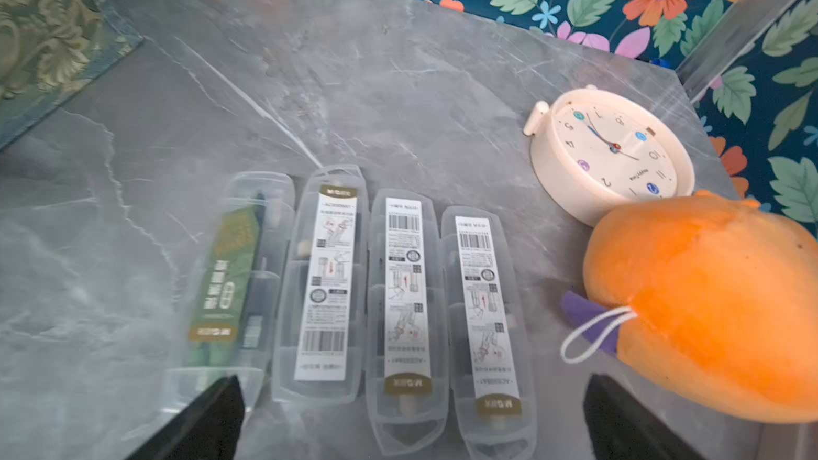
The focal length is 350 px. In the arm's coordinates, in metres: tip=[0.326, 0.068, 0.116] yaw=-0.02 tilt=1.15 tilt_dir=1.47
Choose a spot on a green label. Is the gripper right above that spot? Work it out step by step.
Green label: pixel (230, 281)
Going straight down, the gripper lands at: (369, 445)
Error right in the image: about -0.082 m
Error up in the image: about 0.064 m
Image right, in the arm's axes = (cos(yaw), sin(yaw)) = (cos(-0.02), sin(-0.02)) = (1.000, -0.020)
Image up, in the arm's axes = (-sin(yaw), cos(yaw)) = (0.020, 1.000)
Move = error right * image right + error up * image up = -0.082 * (1.000, -0.020) + 0.064 * (0.020, 1.000) = (-0.081, 0.066) m
Target = tip + move = (0.326, 0.068) + (-0.081, 0.066) = (0.245, 0.134) m
Distance to move = sqrt((-0.081)^2 + 0.066^2) = 0.104 m
Lined up (within 0.02 m)? 0.104 >= 0.02, so no
